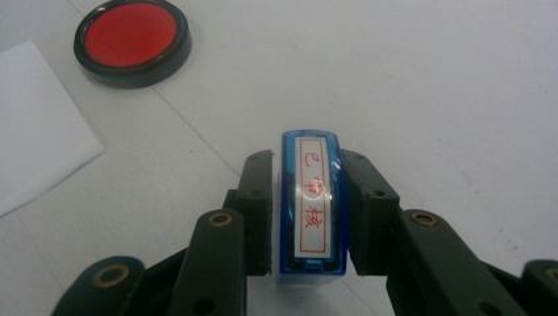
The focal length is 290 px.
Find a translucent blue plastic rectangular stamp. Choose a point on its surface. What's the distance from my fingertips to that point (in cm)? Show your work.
Where the fingertips would meet: at (301, 174), depth ≈ 11.2 cm
Translucent blue plastic rectangular stamp: at (312, 240), depth ≈ 8.2 cm
Ahead = object depth - fingertip depth = 8.2 - 11.2 = -3.0 cm
Right of the fingertips ≈ 0.1 cm
Down from the fingertips ≈ 1.7 cm
Straight-line distance = √(ahead² + right² + down²) = √((-3.0)² + 0.1² + 1.7²) = 3.4 cm
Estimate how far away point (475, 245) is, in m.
0.134
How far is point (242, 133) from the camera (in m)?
0.159
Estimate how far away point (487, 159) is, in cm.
15.3
